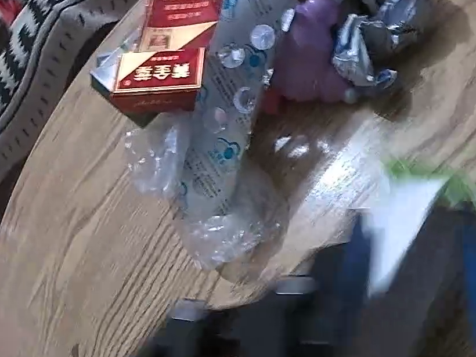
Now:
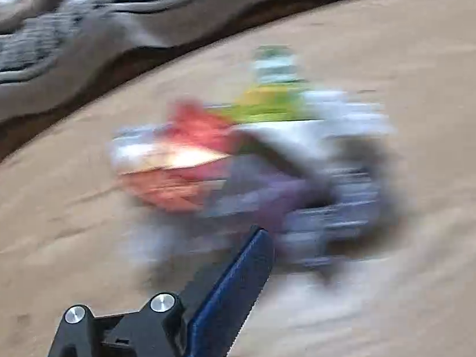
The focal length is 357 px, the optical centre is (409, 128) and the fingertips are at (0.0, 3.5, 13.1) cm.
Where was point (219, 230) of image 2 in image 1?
[234, 92]
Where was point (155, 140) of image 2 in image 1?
[139, 33]
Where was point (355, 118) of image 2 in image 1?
out of view
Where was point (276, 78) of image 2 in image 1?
out of view
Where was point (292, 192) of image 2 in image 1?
[324, 7]
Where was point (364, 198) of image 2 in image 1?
out of view
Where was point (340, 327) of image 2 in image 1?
[437, 148]
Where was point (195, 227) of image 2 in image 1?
[208, 103]
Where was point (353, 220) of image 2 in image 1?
[408, 18]
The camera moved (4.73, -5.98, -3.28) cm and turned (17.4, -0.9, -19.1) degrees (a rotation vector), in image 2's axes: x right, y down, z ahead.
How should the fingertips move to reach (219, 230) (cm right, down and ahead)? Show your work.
Match in image 1: (234, 92)
Lens distortion: too large to triangulate
Depth ≈ 18.7 cm
Right of the camera ≈ -11.4 cm
Down from the camera ≈ 6.1 cm
From the fingertips = (right, down, depth) − fingertips = (-11.4, 6.1, 18.7) − (0.0, 3.5, 13.1) = (-11.4, 2.6, 5.6) cm
Is that point where the fingertips would close? no
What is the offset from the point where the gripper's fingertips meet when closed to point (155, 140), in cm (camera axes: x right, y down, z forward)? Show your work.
Match in image 1: (139, 33)
Lens distortion: too large to triangulate
Depth ≈ 21.1 cm
Right of the camera ≈ -18.4 cm
Down from the camera ≈ 0.9 cm
From the fingertips = (right, down, depth) − fingertips = (-18.4, 0.9, 21.1) − (0.0, 3.5, 13.1) = (-18.4, -2.6, 8.0) cm
Is that point where the fingertips would close? no
